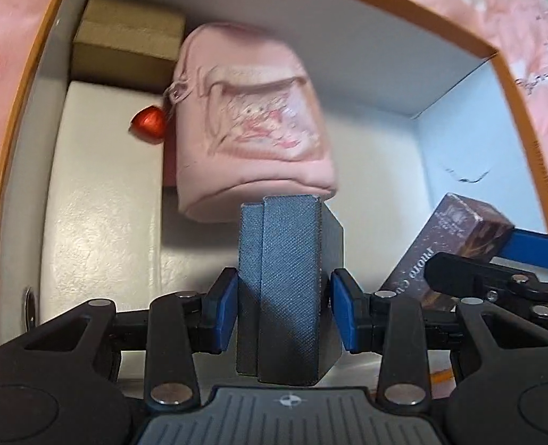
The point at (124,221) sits 0.186 meters from the camera.
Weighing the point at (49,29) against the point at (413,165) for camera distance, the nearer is the point at (49,29).
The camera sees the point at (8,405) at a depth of 0.052 meters.
